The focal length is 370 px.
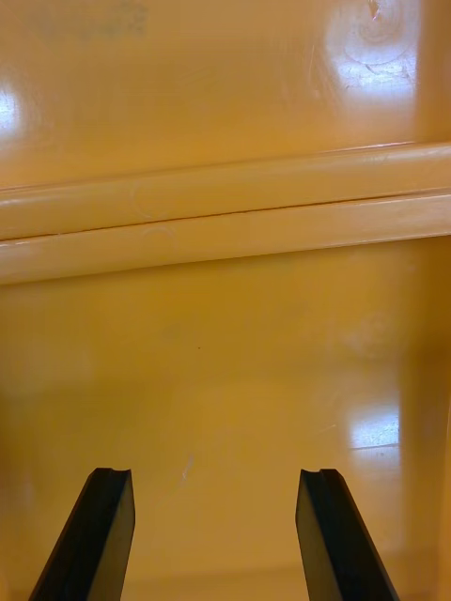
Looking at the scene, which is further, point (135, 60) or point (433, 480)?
point (433, 480)

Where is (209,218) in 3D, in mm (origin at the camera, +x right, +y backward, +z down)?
(-3, -126, -28)

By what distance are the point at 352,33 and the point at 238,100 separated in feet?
0.195

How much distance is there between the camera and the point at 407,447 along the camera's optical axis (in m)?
0.232

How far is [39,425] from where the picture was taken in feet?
0.723

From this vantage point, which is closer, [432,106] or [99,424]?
[432,106]

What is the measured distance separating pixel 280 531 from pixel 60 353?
7.35 inches

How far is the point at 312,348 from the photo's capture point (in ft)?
0.692

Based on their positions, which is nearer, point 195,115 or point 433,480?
point 195,115

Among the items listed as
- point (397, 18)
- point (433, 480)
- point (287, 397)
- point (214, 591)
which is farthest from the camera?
point (214, 591)

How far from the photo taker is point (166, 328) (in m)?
0.205

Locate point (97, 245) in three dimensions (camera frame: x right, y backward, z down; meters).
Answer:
(-0.041, -0.128, -0.019)

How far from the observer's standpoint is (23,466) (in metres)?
0.229

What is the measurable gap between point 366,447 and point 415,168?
0.177 metres

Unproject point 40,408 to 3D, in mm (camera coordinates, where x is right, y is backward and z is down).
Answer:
(-104, -217, 64)

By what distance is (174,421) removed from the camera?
0.222 m

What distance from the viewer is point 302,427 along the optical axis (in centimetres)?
22.6

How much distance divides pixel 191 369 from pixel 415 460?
0.157m

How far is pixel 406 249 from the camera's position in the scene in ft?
0.642

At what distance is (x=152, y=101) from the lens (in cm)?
17.3

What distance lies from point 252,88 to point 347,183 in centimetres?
8.2

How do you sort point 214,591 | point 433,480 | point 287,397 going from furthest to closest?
point 214,591 → point 433,480 → point 287,397

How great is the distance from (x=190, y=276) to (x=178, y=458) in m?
0.116
